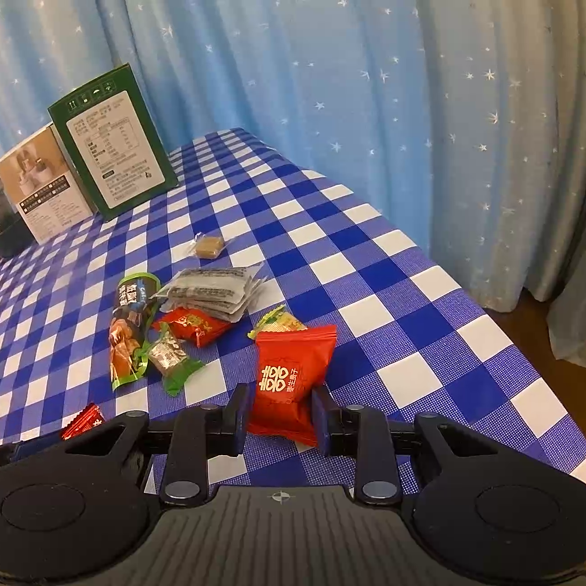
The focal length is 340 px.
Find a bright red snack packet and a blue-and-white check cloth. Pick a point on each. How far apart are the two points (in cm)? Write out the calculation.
Bright red snack packet: at (292, 359), depth ≈ 15.5 cm
Blue-and-white check cloth: at (24, 342), depth ≈ 30.1 cm
Offset in the image plane ≈ 29.5 cm
Depth offset = 30.1 − 15.5 = 14.6 cm
Total distance = √(offset in the image plane² + depth offset²) = √(29.5² + 14.6²) = 32.9 cm
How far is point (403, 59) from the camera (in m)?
0.593
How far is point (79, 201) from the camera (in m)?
0.485
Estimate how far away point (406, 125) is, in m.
0.722
